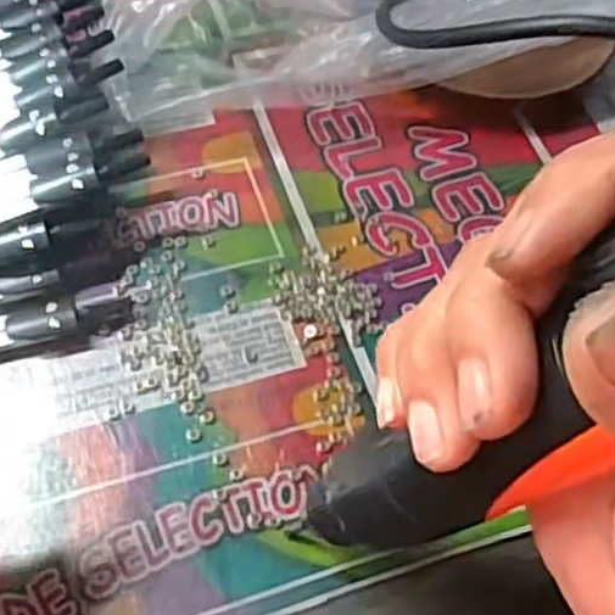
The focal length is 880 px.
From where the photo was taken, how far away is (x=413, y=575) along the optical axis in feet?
0.863

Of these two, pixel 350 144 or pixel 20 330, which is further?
pixel 350 144

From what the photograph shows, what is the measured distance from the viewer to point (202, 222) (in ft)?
1.083

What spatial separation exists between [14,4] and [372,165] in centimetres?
15.3

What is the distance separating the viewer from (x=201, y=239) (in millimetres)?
326

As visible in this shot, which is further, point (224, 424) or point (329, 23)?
point (329, 23)

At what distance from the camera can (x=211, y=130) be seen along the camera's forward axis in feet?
1.157

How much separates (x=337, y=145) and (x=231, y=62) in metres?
0.061

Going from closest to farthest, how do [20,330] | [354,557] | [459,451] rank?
[459,451] → [354,557] → [20,330]

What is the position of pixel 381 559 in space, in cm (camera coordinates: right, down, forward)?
(2.2, 7.4, 26.5)

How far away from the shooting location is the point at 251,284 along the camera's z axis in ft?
1.041

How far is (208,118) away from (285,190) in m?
0.046

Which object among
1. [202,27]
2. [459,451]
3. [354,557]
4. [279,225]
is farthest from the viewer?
[202,27]

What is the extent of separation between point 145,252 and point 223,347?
48 millimetres

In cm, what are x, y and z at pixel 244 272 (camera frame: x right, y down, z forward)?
(-2.3, -1.3, 31.9)

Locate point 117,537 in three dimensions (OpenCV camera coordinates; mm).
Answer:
(-57, 69, 268)

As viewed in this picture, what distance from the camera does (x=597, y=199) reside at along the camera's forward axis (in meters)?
0.148

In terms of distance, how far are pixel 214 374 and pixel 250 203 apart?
7.4 centimetres

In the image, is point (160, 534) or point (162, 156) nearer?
point (160, 534)

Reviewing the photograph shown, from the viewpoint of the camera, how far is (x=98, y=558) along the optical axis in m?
0.264

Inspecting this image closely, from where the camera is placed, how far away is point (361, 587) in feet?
0.857

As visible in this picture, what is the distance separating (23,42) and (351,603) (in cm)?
23.2

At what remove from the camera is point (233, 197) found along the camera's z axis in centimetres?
33.8
